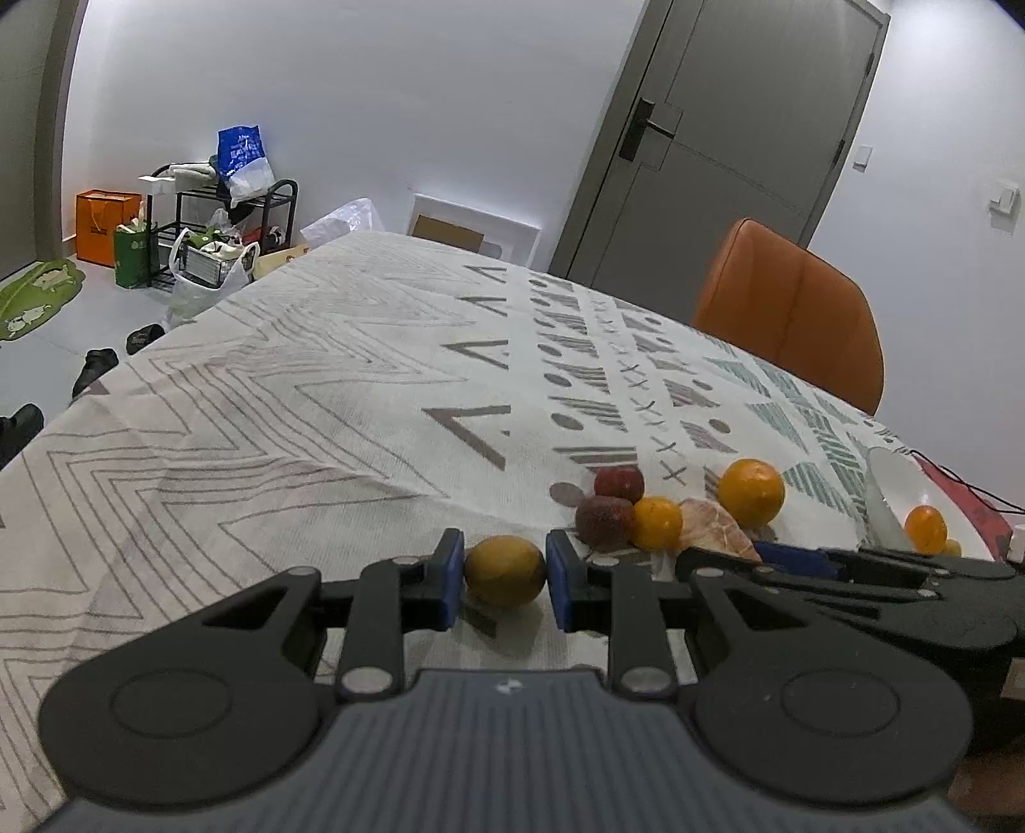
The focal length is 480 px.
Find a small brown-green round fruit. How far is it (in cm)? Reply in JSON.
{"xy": [503, 571], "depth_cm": 13.2}
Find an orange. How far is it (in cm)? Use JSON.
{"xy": [753, 490], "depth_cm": 22.2}
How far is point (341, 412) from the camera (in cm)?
20.5
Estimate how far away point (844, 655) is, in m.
0.055
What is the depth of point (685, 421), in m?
0.298
